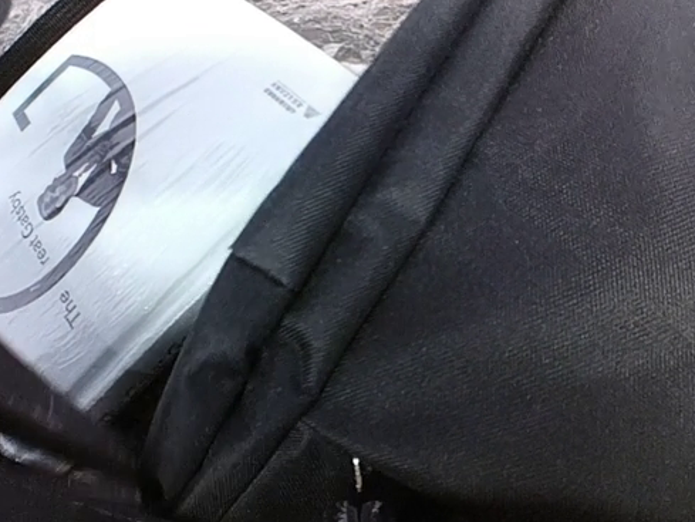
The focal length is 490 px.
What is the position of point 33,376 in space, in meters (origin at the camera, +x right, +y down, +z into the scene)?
(-0.068, 0.024, 0.088)

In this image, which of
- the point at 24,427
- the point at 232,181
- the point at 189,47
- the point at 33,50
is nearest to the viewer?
the point at 24,427

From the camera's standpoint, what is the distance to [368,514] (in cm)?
8.4

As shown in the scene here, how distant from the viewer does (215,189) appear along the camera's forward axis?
0.455ft

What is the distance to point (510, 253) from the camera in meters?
0.09

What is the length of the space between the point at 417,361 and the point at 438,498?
28 millimetres

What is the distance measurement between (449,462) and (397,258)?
41 mm

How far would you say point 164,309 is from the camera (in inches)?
5.12

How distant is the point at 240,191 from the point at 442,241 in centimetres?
6.6

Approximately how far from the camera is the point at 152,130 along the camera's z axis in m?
0.15

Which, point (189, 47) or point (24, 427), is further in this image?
point (189, 47)

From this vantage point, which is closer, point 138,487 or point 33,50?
point 138,487

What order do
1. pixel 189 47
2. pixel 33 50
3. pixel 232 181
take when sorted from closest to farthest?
pixel 232 181 → pixel 189 47 → pixel 33 50

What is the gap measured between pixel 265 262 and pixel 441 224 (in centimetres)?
3.6

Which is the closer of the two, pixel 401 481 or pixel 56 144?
pixel 401 481

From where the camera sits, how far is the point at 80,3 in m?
0.18

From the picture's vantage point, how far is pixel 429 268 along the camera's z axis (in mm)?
96

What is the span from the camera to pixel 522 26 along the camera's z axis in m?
0.10

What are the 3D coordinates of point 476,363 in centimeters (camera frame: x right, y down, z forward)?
(2.4, 1.9, 8.6)

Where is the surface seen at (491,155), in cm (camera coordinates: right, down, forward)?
(2.9, -2.2, 9.6)

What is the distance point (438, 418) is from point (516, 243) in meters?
0.04

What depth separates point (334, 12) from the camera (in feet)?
0.59

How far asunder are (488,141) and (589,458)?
0.213 ft
